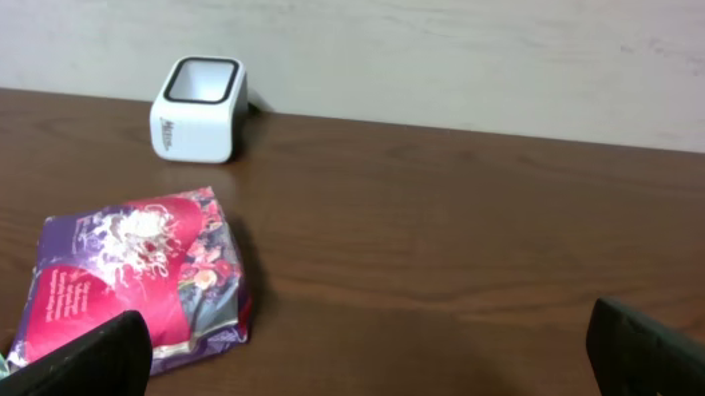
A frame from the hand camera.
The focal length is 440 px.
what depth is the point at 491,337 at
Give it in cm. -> 30.6
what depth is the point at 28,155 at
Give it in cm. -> 48.2
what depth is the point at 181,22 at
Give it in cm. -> 56.9
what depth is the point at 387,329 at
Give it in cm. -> 30.7
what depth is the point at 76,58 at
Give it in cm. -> 61.1
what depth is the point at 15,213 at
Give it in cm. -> 39.4
